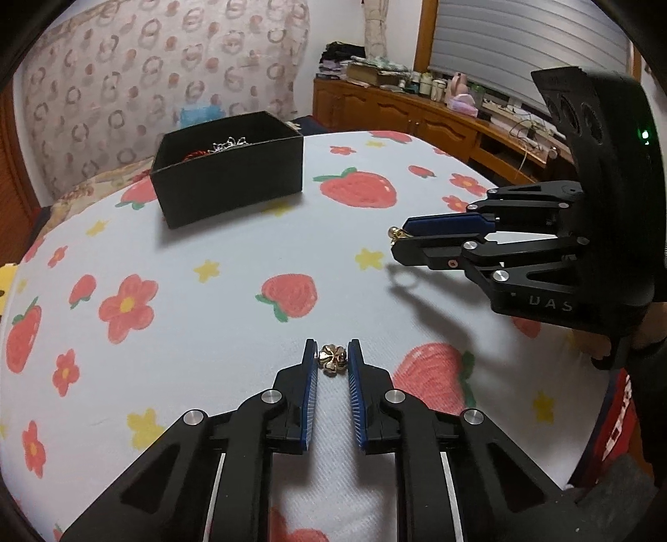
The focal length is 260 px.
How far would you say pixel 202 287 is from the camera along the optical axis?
0.15 metres

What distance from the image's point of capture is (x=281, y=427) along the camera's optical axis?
2.69 inches

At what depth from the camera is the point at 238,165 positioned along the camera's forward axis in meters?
0.18

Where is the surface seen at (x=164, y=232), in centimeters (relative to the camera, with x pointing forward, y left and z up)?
(18.3, 14.6, 4.5)

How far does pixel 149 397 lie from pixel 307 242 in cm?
14.6

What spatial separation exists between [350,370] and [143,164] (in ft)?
4.53

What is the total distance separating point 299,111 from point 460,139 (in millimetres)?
1480

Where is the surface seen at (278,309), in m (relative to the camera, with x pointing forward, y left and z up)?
(0.146, 0.032, -0.015)

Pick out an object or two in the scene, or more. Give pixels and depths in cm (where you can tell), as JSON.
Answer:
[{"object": "gold flower charm", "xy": [332, 361], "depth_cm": 12.5}, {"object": "tablecloth", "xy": [234, 300], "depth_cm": 14.7}, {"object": "open black box", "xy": [234, 184], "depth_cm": 18.6}, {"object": "ring", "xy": [394, 234]}]

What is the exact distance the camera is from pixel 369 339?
138 mm

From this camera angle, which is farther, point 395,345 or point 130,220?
point 130,220

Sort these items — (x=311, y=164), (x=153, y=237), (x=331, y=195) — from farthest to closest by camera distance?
(x=311, y=164) > (x=331, y=195) > (x=153, y=237)

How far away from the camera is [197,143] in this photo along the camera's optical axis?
233 mm

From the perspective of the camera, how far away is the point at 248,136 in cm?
25.9

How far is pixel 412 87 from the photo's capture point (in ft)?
4.34

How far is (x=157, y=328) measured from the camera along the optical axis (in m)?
0.13

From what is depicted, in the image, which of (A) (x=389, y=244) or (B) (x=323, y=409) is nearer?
(B) (x=323, y=409)

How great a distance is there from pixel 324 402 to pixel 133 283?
157 mm
